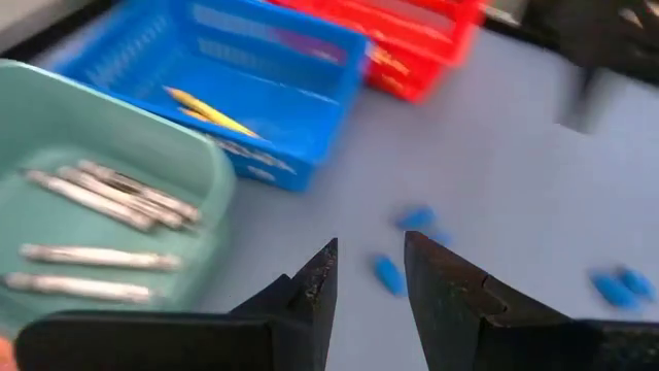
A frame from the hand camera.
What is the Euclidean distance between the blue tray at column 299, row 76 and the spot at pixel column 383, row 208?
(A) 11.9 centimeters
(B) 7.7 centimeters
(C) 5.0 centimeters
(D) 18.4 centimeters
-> A
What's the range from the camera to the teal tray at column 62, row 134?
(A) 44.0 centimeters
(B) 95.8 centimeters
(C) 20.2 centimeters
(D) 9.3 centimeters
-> C
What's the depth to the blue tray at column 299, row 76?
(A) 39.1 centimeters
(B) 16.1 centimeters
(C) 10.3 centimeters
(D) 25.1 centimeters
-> D
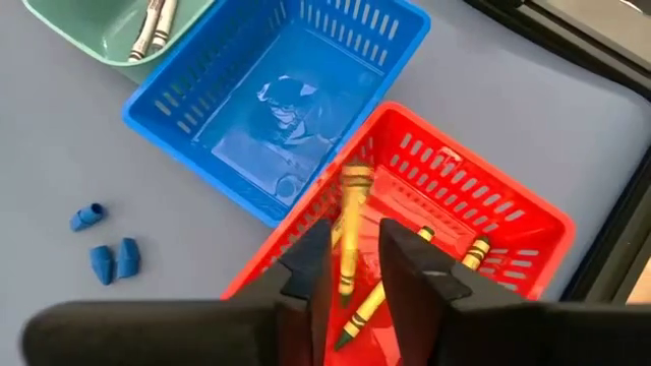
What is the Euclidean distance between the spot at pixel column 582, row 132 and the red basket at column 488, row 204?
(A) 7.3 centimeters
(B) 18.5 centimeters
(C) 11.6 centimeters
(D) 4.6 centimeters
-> C
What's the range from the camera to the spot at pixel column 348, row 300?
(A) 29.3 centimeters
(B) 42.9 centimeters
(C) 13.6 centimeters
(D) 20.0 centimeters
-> D
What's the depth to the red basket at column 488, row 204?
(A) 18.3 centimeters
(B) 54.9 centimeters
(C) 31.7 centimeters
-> A
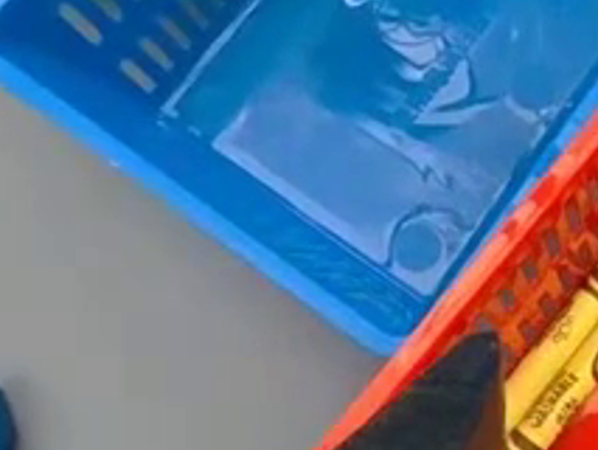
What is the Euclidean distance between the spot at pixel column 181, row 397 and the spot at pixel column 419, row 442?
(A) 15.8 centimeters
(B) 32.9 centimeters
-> A
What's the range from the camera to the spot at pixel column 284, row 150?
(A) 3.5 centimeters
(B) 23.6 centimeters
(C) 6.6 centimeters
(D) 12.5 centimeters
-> B
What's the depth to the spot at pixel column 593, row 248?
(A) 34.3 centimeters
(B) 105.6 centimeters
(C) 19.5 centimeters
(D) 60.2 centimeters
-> C
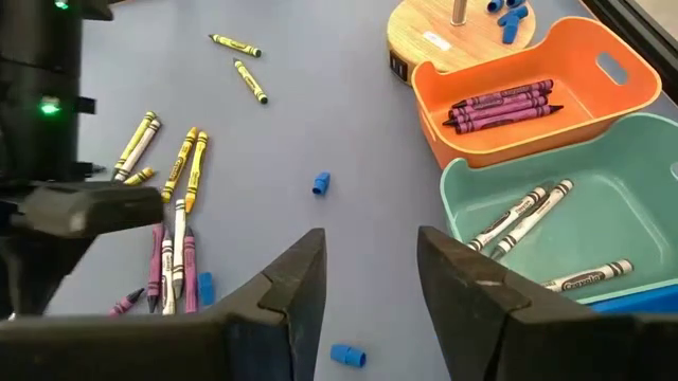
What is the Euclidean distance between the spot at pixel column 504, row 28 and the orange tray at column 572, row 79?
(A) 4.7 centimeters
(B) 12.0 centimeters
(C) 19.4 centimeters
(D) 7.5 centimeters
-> D
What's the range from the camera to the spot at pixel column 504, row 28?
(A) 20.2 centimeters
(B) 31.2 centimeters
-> B
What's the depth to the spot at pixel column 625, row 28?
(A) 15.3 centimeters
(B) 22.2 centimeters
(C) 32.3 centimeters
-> C
